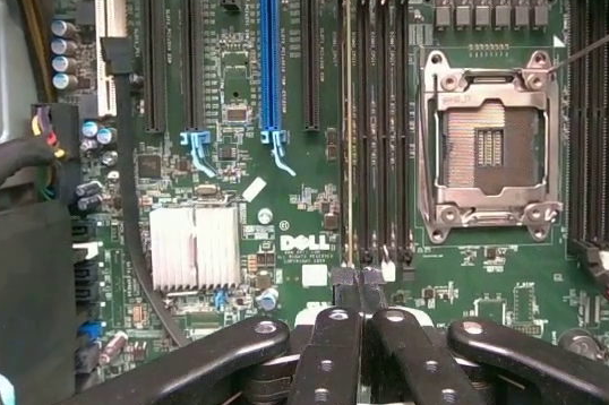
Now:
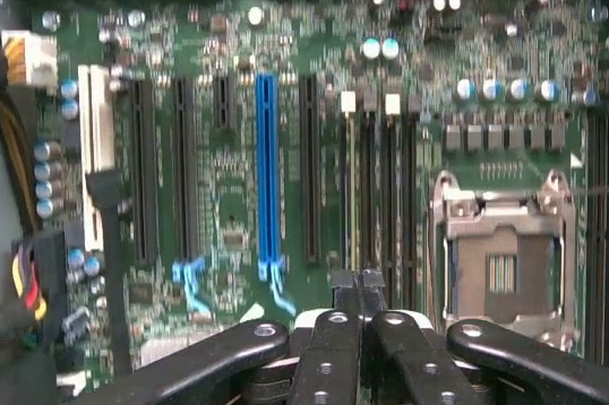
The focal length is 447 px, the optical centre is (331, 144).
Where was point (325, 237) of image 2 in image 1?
[323, 111]
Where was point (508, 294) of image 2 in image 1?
[496, 167]
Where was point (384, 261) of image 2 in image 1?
[378, 135]
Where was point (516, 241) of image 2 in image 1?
[503, 115]
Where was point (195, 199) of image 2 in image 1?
[201, 74]
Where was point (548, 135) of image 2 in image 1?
[532, 14]
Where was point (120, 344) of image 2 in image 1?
[130, 215]
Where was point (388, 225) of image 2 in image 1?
[383, 100]
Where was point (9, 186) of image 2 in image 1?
[28, 58]
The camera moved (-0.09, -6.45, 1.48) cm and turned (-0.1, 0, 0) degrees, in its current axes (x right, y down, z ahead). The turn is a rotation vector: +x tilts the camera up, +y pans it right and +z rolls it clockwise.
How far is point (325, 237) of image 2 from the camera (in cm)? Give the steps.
Same point in image 1: (323, 111)
Lens distortion: small
With the camera's turn undone = (323, 111) rotated by (0.1, 0, 0) degrees = (323, 110)
Disparity in y = 110 − 237 = -127 px
Pixels from centre = 110 − 144 = -34 px
Depth = (focal length × move down − pixels from centre × move ahead) ÷ disparity = (447 × (-6.45) − (-34) × 1.48) ÷ (-127) = (-2883.15 − (-50.32)) ÷ (-127) = -2832.83 ÷ (-127) = 22.3 cm
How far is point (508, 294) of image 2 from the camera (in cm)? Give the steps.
Same point in image 1: (496, 167)
Lens distortion: small
With the camera's turn undone = (496, 167) rotated by (0.1, 0, 0) degrees = (496, 166)
Disparity in y = 166 − 294 = -128 px
Pixels from centre = 166 − 144 = 22 px
Depth = (focal length × move down − pixels from centre × move ahead) ÷ disparity = (447 × (-6.45) − 22 × 1.48) ÷ (-128) = (-2883.15 − 32.56) ÷ (-128) = -2915.71 ÷ (-128) = 22.8 cm
